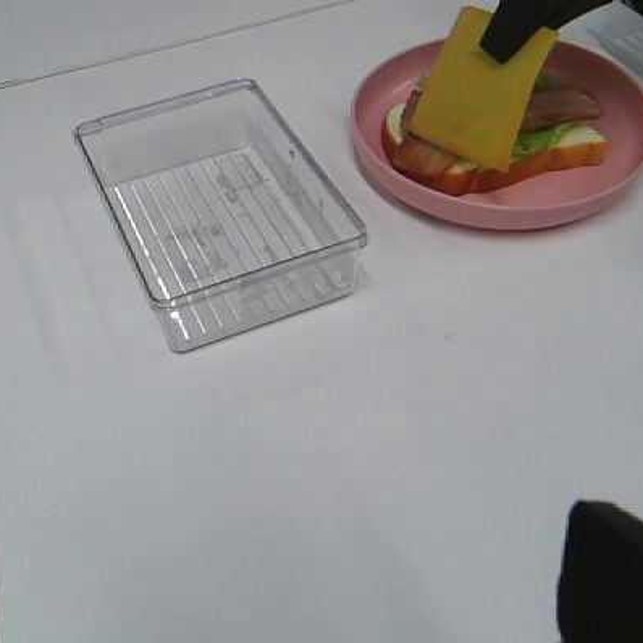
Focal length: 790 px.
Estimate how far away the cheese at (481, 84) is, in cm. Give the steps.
Actual size: about 6.2 cm
Opposite edges: (434, 66), (526, 101)
Size in the image = sqrt((526 - 434)^2 + (101 - 66)^2) = 98 px
Distance = focal length * actual size / size in the image = 790 * 6.2 / 98 = 50.0 cm
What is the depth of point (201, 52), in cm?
69.2
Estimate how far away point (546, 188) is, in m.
0.548
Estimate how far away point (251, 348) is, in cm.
47.3
